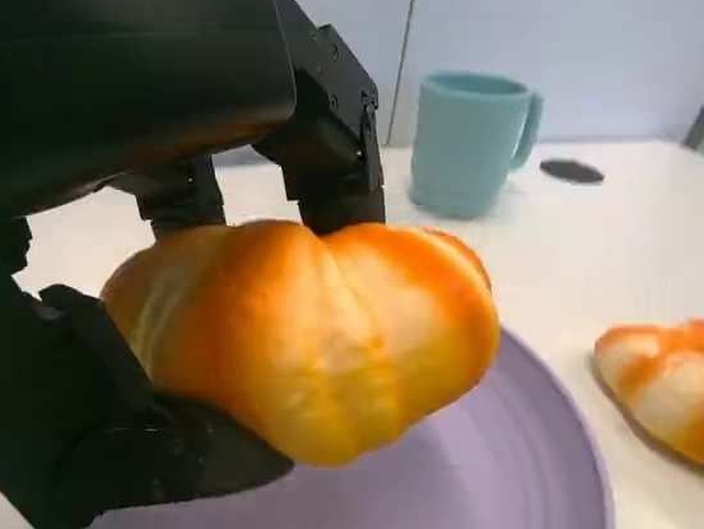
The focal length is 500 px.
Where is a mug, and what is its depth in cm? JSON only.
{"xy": [479, 119], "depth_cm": 36.5}
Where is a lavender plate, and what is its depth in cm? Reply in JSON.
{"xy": [502, 472], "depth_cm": 20.4}
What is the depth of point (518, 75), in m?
0.524
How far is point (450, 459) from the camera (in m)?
0.211
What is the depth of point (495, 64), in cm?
51.0
